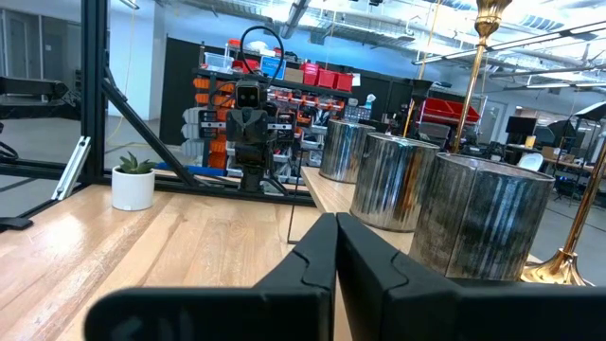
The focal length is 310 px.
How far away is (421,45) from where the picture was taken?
4.824 m

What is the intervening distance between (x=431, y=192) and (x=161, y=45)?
5.270 m

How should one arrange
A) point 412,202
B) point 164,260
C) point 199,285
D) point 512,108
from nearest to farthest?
point 412,202 < point 199,285 < point 164,260 < point 512,108

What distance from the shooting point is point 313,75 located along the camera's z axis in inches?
92.98

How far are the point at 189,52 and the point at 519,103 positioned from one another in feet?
17.038

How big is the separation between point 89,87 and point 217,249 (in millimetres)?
459

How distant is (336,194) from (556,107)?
6340mm

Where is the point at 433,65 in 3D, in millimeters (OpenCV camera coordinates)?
(2084, -1713, 4932)

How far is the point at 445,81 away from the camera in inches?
195.82

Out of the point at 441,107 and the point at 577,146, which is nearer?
the point at 441,107

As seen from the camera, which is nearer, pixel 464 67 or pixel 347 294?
pixel 347 294

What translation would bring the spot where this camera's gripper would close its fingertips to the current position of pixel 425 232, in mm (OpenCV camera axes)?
(77, 26, 112)

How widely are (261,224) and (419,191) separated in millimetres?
395

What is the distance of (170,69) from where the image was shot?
4.019 m

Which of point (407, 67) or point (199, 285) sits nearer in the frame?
point (199, 285)

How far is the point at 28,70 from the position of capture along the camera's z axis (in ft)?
13.663

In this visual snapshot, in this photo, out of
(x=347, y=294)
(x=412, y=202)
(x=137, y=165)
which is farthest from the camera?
(x=137, y=165)

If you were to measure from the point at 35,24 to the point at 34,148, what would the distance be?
221.8 cm

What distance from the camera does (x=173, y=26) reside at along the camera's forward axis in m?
4.568

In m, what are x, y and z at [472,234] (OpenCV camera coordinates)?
(0.106, 0.039, 0.192)

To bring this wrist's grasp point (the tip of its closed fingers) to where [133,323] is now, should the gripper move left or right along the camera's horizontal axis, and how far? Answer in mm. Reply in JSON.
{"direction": "left", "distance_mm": 31}

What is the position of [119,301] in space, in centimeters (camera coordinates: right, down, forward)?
(-2.1, 1.5, 3.5)

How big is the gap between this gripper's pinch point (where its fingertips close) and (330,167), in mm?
364

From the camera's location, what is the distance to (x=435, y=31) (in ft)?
15.230

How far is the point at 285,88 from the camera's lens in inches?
92.13

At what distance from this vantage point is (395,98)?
4.826 meters

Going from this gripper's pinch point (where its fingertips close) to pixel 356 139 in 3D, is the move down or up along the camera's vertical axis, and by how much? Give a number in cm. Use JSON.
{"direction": "up", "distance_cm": 6.6}
